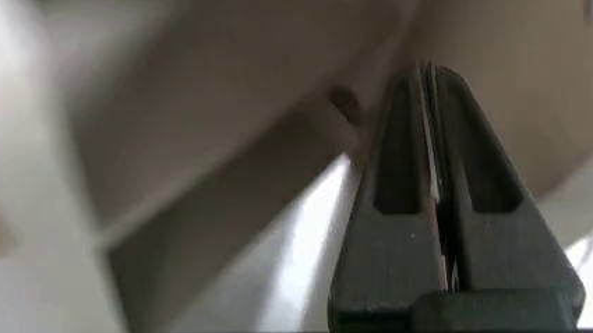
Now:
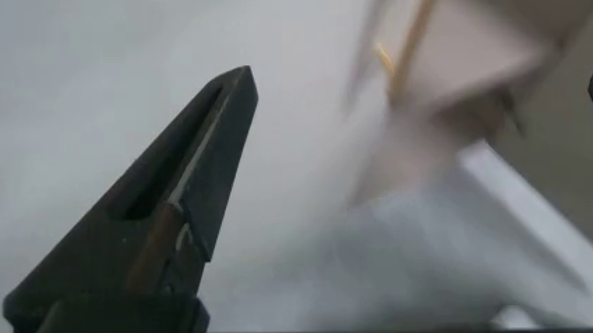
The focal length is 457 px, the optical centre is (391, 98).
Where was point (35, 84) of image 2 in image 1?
out of view
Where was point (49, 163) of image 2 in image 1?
out of view
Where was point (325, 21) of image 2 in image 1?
out of view
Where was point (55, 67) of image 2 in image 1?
out of view
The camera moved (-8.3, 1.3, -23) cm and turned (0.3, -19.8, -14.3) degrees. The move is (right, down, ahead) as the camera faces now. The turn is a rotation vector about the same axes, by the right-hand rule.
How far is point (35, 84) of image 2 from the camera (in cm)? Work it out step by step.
In image 1: out of view, so can't triangulate
Estimated depth ≈ 18.9 cm
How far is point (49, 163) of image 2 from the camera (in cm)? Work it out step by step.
In image 1: out of view, so can't triangulate
Estimated depth ≈ 23.0 cm
